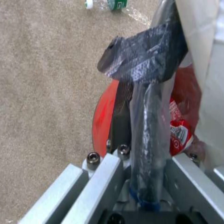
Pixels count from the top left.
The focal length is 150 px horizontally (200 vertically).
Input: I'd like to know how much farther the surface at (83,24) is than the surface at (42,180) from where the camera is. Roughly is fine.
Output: The surface at (83,24) sits 17 centimetres further back.
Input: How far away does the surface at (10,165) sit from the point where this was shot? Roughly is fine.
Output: About 35 centimetres from the camera.
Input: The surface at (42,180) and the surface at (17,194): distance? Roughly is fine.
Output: That's roughly 5 centimetres.
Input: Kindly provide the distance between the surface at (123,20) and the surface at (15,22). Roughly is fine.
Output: 37 centimetres or so.
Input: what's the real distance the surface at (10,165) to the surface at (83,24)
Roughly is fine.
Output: approx 38 centimetres
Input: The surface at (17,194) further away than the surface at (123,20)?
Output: No
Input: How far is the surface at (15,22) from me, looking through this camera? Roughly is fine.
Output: Estimated at 45 centimetres.
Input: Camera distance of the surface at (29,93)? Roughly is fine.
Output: Its depth is about 40 centimetres.
